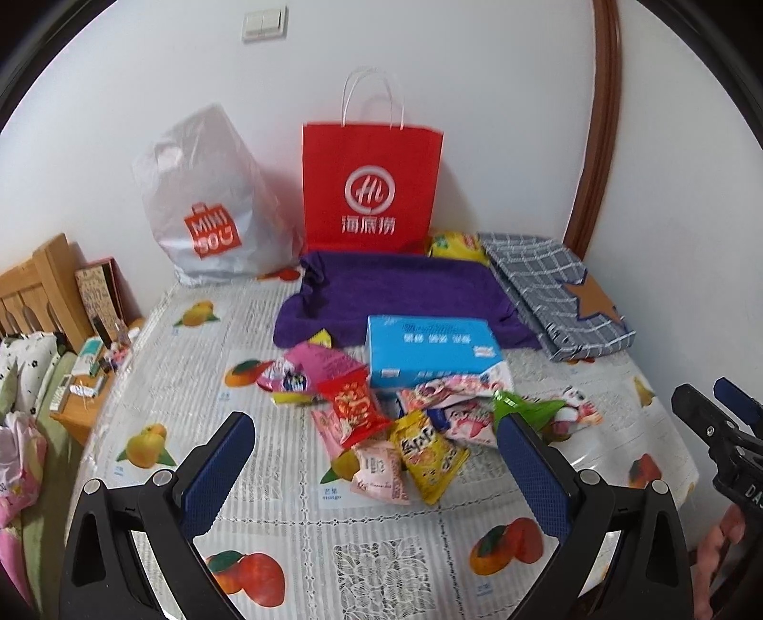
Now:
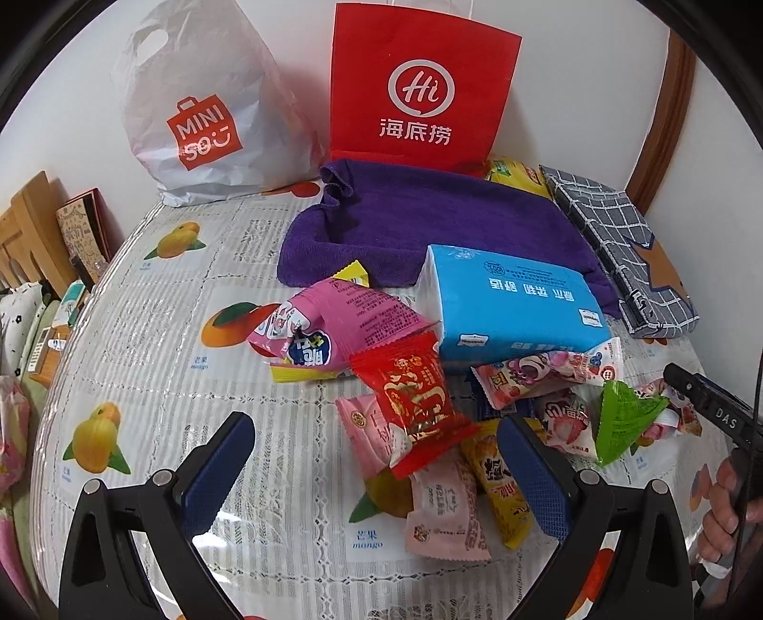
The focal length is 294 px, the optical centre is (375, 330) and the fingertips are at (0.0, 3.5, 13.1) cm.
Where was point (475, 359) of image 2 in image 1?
[398, 386]
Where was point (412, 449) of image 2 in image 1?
[351, 433]
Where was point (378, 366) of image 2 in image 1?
[333, 388]
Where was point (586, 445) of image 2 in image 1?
[488, 438]
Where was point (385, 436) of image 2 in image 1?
[339, 429]
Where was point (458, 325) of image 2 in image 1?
[380, 365]
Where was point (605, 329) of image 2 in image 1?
[497, 358]
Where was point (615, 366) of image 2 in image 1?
[502, 381]
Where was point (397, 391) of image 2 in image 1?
[341, 400]
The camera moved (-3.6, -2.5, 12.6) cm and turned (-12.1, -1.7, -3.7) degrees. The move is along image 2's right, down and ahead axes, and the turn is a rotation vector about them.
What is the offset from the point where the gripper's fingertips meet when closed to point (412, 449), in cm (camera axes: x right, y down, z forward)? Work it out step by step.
In image 1: (351, 433)
Lens distortion: small
Without the rotation = (351, 433) rotated by (12.1, 1.7, 3.7) degrees = (356, 366)
Disparity in y = 366 − 449 = -83 px
Pixels from centre = 366 − 330 = 36 px
Depth = (focal length × move down − pixels from centre × move ahead) ÷ disparity = (294 × (-2.5) − 36 × 12.6) ÷ (-83) = (-735 − 453.6) ÷ (-83) = -1188.6 ÷ (-83) = 14.3 cm
Right of the camera ≈ 1.9 cm
Down from the camera ≈ 6.1 cm
From the fingertips = (right, down, depth) − fingertips = (1.9, 6.1, 14.3) − (0.0, 3.5, 13.1) = (1.9, 2.6, 1.2) cm
Between the fingers? no
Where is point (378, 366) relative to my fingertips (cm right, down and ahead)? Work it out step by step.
In image 1: (333, 388)
Lens distortion: small
Without the rotation = (333, 388) rotated by (12.1, 1.7, 3.7) degrees = (341, 323)
Disparity in y = 323 − 366 = -43 px
Pixels from centre = 323 − 330 = -7 px
Depth = (focal length × move down − pixels from centre × move ahead) ÷ disparity = (294 × (-2.5) − (-7) × 12.6) ÷ (-43) = (-735 − (-88.2)) ÷ (-43) = -646.8 ÷ (-43) = 15.0 cm
Right of the camera = (x − centre x) × depth ÷ focal length = (378 − 375) × 15.0 ÷ 294 = 0.2 cm
Down from the camera = (y − centre y) × depth ÷ focal length = (366 − 330) × 15.0 ÷ 294 = 1.8 cm
From the fingertips = (right, down, depth) − fingertips = (0.2, 1.8, 15.0) − (0.0, 3.5, 13.1) = (0.2, -1.7, 1.9) cm
Between the fingers? no
